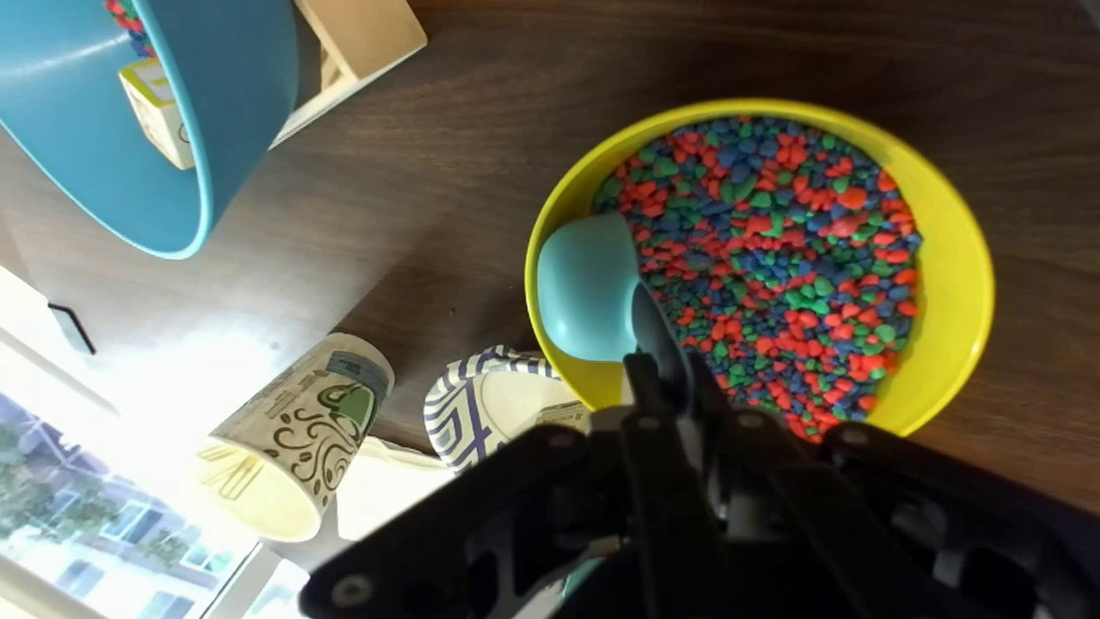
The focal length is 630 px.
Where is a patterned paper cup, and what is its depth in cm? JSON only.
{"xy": [277, 454], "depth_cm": 35.4}
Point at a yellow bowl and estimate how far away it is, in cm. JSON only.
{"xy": [949, 334], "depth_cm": 25.3}
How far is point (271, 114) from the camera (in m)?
0.221
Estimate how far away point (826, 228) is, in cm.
26.8
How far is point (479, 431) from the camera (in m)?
0.443
